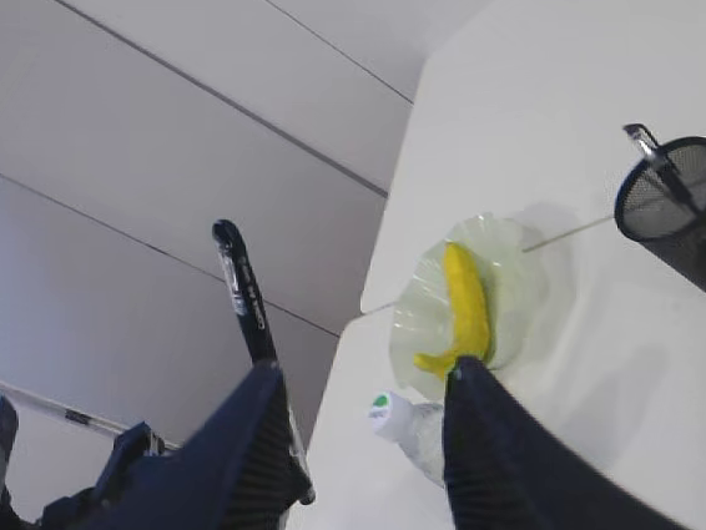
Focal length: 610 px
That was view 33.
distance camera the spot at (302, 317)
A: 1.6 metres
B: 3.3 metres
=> A
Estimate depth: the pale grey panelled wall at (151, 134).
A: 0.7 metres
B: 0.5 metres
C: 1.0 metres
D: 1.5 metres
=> D
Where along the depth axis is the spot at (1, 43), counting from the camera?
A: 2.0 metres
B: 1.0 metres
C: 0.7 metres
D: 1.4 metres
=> D
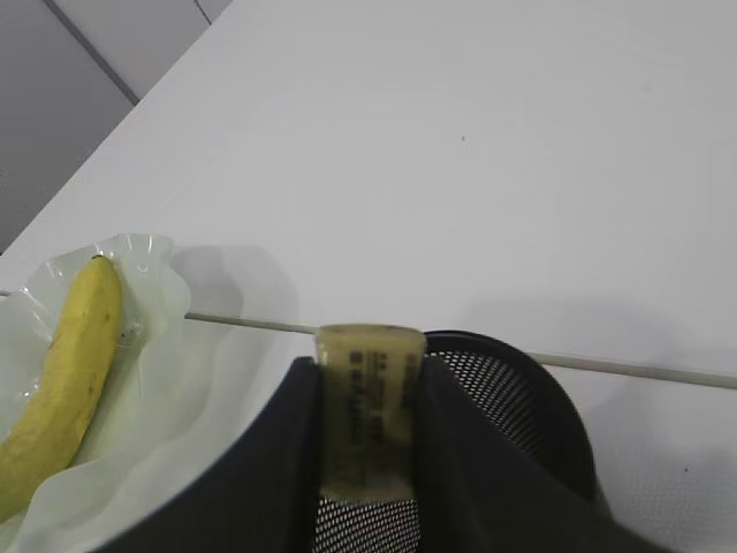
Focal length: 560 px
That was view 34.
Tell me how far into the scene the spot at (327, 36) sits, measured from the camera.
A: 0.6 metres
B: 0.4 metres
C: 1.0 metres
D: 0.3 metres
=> A
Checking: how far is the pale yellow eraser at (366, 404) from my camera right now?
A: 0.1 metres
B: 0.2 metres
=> A
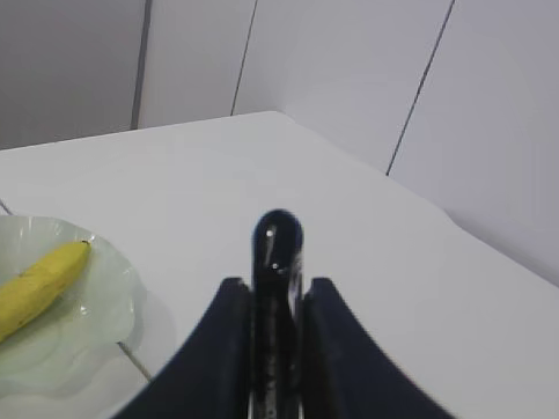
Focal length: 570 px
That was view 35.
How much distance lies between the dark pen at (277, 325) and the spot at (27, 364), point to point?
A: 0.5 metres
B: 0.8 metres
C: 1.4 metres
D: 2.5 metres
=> A
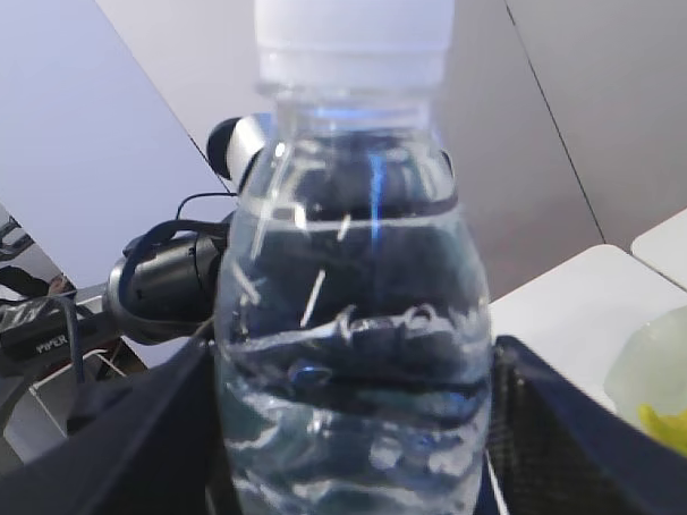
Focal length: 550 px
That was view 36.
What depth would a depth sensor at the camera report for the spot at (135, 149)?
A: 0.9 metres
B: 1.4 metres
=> B
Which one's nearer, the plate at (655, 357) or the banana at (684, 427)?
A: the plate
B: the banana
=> B
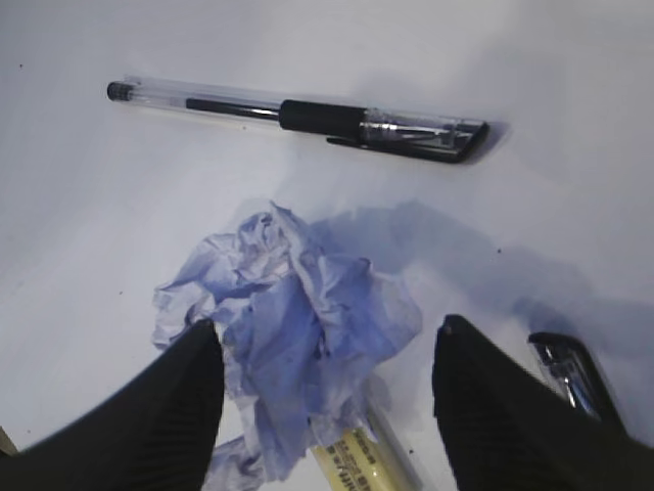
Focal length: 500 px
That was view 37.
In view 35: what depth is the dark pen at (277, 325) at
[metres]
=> 0.1 metres
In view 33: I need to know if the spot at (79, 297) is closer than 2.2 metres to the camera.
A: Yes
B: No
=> A
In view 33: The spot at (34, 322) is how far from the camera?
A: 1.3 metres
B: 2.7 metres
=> A
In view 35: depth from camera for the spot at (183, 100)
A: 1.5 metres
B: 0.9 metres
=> A
